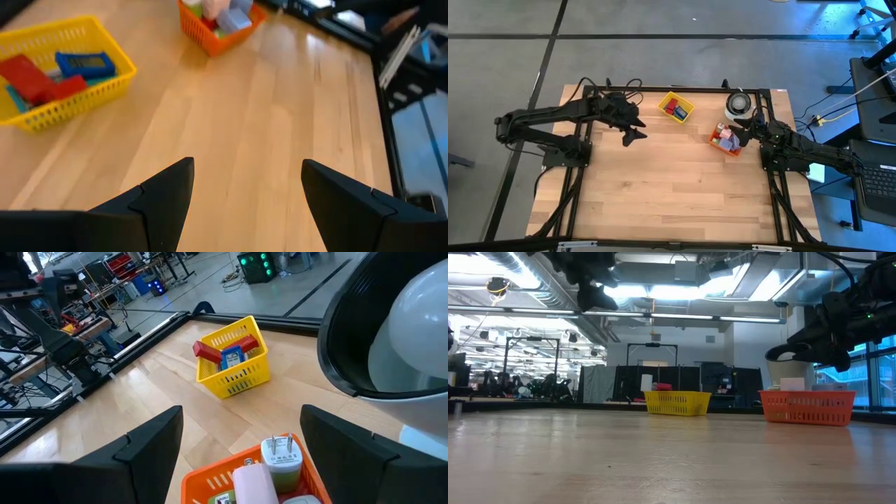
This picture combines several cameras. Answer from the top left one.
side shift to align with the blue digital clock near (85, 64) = 8 in left
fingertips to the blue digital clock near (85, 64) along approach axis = 8 in
